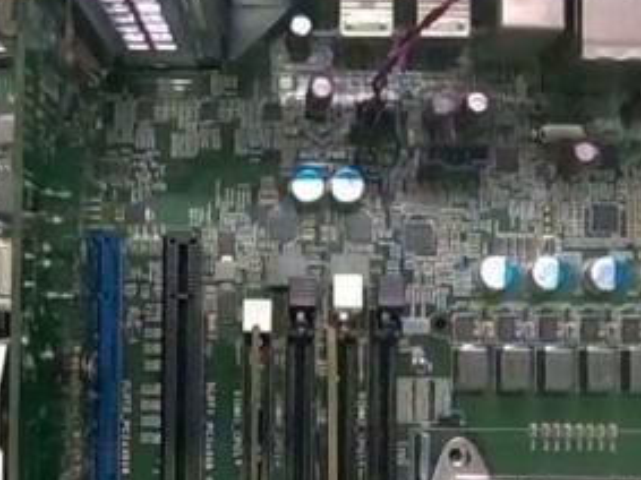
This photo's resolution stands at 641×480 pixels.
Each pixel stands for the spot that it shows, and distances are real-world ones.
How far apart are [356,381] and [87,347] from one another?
6.5 cm

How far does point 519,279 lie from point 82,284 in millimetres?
105

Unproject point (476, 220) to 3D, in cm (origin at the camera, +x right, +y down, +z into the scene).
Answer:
(3.8, -0.5, 22.5)

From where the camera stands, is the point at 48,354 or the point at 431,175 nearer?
the point at 48,354

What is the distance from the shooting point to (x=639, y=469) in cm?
22.0

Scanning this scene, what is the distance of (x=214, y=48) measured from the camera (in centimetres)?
21.5

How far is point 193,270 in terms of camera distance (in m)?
0.213

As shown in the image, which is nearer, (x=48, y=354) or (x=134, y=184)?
(x=48, y=354)

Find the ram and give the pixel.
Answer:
(334,458)

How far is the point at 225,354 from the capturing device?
0.718 feet

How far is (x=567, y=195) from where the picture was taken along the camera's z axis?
22.6cm

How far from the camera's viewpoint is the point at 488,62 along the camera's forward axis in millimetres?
225

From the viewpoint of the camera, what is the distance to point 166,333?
0.212 metres

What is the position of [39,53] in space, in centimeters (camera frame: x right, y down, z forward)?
(-5.0, -3.3, 15.9)

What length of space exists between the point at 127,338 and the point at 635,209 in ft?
0.424

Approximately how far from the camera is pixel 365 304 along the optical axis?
0.705 feet

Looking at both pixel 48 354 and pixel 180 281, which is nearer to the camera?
pixel 48 354
